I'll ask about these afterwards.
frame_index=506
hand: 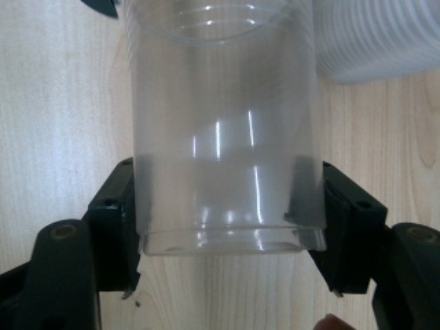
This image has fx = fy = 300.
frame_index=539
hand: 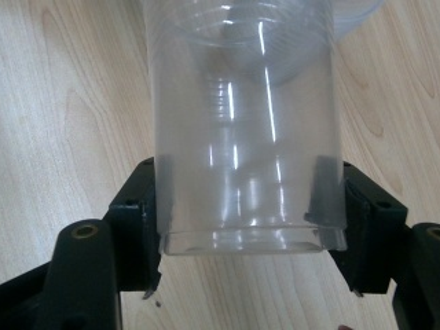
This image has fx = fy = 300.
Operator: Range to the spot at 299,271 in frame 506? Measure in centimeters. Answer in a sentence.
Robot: The estimated depth of the spot at 299,271 in frame 506 from the camera is 23.4 centimeters.
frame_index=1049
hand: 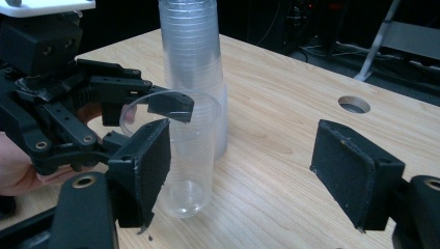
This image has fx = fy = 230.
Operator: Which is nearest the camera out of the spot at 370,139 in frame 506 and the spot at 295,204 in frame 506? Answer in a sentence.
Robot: Depth-wise, of the spot at 370,139 in frame 506 and the spot at 295,204 in frame 506, the nearer is the spot at 295,204 in frame 506.
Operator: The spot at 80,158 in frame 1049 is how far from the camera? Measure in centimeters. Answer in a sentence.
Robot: The spot at 80,158 in frame 1049 lies at roughly 13.4 centimeters from the camera.
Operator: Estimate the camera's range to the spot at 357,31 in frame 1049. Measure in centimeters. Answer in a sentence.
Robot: The spot at 357,31 in frame 1049 sits 184.2 centimeters from the camera.
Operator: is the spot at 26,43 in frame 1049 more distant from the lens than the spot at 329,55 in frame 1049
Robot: No.
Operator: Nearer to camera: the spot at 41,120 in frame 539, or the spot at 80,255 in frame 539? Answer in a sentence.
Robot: The spot at 41,120 in frame 539 and the spot at 80,255 in frame 539 differ in depth, and the closer of them is the spot at 80,255 in frame 539.
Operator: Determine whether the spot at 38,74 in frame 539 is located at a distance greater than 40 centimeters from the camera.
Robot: No.
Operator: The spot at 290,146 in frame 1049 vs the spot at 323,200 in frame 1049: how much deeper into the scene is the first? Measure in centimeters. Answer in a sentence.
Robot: Behind the spot at 323,200 in frame 1049, at a greater camera distance, sits the spot at 290,146 in frame 1049, by 6.0 centimeters.
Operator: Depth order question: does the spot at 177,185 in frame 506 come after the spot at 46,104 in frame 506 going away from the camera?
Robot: No.
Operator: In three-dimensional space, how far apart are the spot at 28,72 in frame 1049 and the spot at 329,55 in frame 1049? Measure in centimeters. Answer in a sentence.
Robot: The real-world distance between the spot at 28,72 in frame 1049 and the spot at 329,55 in frame 1049 is approximately 192.8 centimeters.
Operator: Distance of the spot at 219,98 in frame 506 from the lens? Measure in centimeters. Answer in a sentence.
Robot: The spot at 219,98 in frame 506 is at a depth of 7.2 centimeters.
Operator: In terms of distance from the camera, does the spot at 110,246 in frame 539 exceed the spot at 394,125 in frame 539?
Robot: No.
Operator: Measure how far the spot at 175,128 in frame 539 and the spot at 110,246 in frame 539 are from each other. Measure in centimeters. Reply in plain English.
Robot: Straight-line distance, the spot at 175,128 in frame 539 to the spot at 110,246 in frame 539: 3.2 centimeters.
